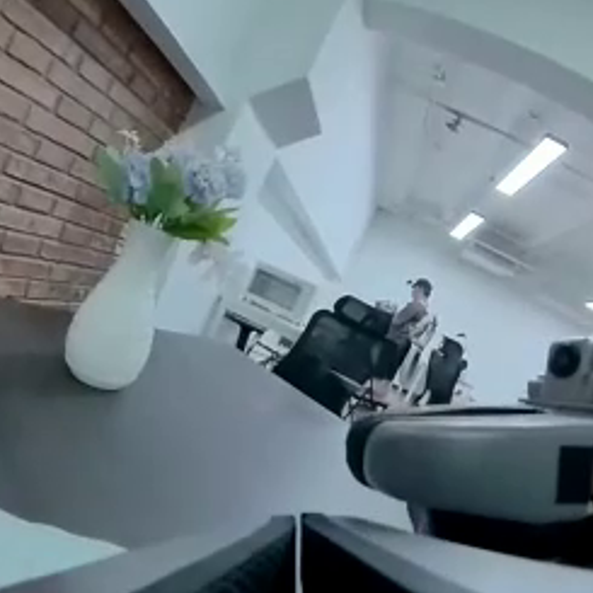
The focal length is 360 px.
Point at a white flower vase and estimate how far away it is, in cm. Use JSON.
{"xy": [110, 337], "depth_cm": 39.9}
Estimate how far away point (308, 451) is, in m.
0.520
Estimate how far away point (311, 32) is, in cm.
103.7
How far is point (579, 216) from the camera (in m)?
3.410
